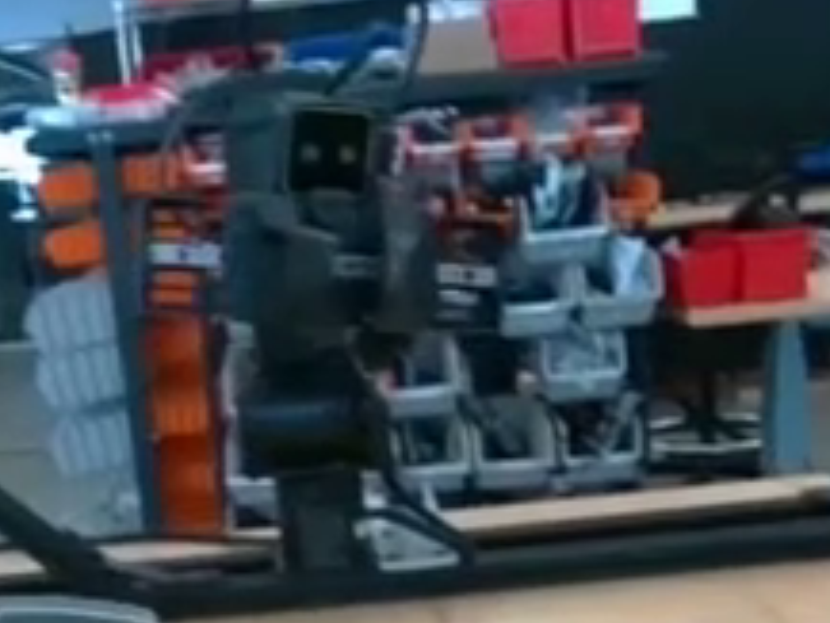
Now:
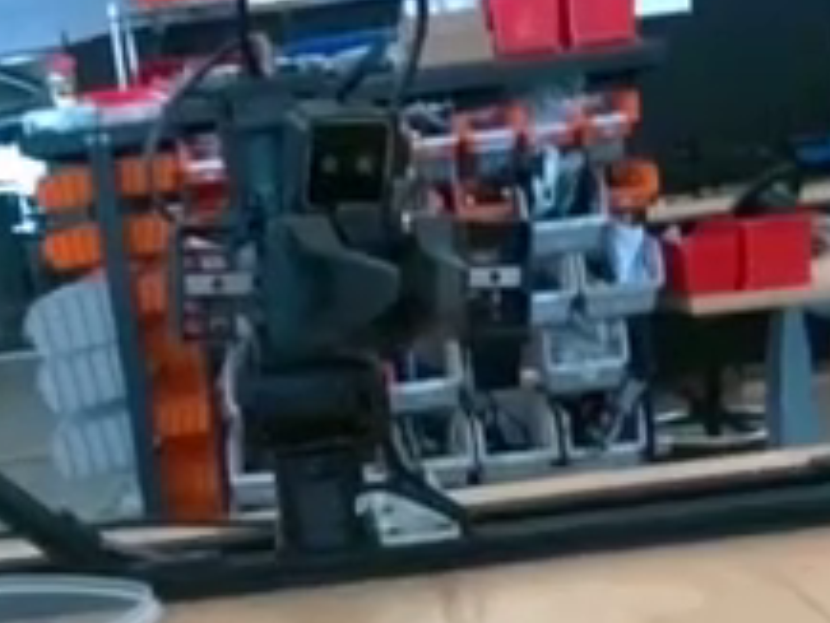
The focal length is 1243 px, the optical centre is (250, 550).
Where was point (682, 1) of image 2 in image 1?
[687, 7]
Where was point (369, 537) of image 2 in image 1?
[367, 561]
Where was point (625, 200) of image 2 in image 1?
[626, 211]
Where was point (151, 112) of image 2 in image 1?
[155, 111]
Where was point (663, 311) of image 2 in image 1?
[660, 322]
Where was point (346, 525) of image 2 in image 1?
[345, 549]
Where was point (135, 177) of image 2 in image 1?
[138, 176]
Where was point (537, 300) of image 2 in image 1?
[536, 309]
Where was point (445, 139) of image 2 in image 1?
[448, 146]
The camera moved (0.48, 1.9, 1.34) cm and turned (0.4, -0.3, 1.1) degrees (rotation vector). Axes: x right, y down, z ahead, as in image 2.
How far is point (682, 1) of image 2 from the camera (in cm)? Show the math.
Match in image 1: (687, 7)
Lens distortion: small
With the camera's turn undone = (687, 7) rotated by (-0.4, 0.3, -1.1) degrees = (683, 8)
Shift in y = 8 − 1 = 7 px, too small to triangulate
Depth by eye ≈ 383.4 cm
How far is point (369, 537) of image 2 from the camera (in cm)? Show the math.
Match in image 1: (367, 561)
Lens distortion: small
With the camera's turn undone = (367, 561) rotated by (-0.4, 0.3, -1.1) degrees = (374, 567)
Shift in y = 567 − 537 = 30 px
Pixels from centre = 567 − 550 = 17 px
Depth = (focal length × move down − pixels from centre × move ahead) / shift = (1243 × 1.9 − 17 × 1.34) / 30 = (2361.7 − 22.78) / 30 = 2338.92 / 30 = 78.0 cm
